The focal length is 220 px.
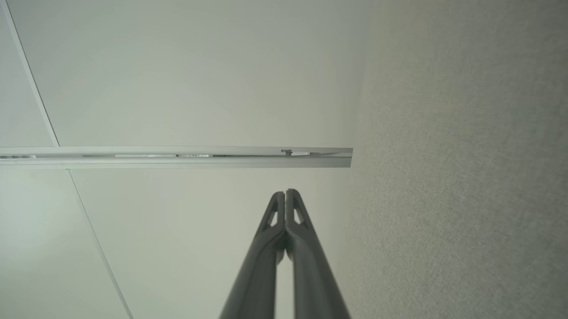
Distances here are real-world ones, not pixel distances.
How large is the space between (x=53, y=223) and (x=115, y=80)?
51.4cm

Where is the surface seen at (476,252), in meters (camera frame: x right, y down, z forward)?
(0.138, 0.067, 0.150)

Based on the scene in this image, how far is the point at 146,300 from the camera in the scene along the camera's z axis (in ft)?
2.636

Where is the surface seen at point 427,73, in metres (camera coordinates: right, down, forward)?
(0.140, -0.082, 0.206)

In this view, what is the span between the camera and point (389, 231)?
26.9 cm

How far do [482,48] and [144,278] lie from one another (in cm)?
102.2

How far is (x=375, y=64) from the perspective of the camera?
332 millimetres

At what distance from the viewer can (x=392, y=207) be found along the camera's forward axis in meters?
0.261

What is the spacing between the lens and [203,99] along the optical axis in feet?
1.924

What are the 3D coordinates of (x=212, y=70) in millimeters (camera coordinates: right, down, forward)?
(-181, -230, 567)

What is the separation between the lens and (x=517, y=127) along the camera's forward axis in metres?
0.126

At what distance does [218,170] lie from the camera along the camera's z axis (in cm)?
67.2

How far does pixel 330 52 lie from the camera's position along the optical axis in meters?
0.576

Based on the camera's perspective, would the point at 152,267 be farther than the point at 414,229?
Yes

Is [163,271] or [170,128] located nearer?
[170,128]

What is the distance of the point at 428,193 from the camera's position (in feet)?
0.660

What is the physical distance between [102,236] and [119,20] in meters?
0.649

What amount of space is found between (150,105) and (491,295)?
70.1cm

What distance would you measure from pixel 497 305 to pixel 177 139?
2.185ft

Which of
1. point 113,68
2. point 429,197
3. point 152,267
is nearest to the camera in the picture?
point 429,197

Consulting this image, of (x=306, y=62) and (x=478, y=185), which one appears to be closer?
(x=478, y=185)

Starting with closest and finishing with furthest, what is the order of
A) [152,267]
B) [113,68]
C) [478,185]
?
[478,185] → [113,68] → [152,267]

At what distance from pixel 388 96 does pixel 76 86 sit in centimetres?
73.6
